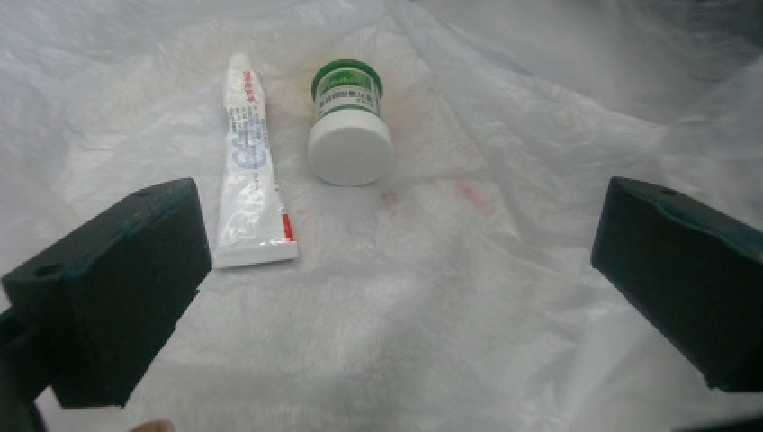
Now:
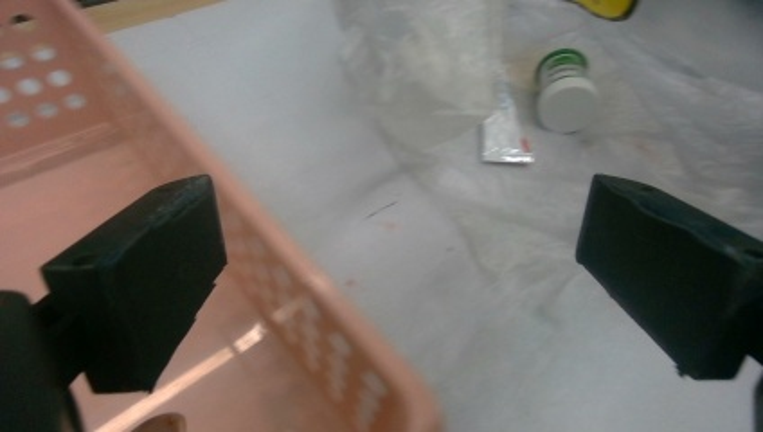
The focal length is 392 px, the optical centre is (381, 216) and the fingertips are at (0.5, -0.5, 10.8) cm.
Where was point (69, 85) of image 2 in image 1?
out of view
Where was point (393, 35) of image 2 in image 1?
out of view
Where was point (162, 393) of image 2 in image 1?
out of view
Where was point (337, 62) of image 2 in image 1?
out of view
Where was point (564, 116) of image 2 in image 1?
[348, 165]
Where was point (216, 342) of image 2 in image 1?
out of view
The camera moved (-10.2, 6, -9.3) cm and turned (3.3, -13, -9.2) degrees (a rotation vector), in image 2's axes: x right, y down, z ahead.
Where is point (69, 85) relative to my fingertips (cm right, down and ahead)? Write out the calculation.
In image 1: out of view, so can't triangulate
Estimated depth ≈ 23.2 cm
Right of the camera ≈ -18.7 cm
Down from the camera ≈ -7.9 cm
Offset = (right, down, depth) - fingertips = (-18.7, -7.9, 23.2) - (0.5, -0.5, 10.8) = (-19.2, -7.4, 12.4) cm
Would the fingertips close on that exact spot? no
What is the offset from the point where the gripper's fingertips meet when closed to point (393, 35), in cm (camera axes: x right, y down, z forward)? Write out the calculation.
In image 1: out of view, so can't triangulate
Estimated depth ≈ 15.4 cm
Right of the camera = (x - centre x) × depth / focal length = (393 - 381) × 15.4 / 392 = 0.5 cm
Down from the camera = (y - centre y) × depth / focal length = (35 - 216) × 15.4 / 392 = -7.1 cm
Offset = (right, down, depth) - fingertips = (0.5, -7.1, 15.4) - (0.5, -0.5, 10.8) = (0.0, -6.6, 4.6) cm
Would the fingertips close on that exact spot? no
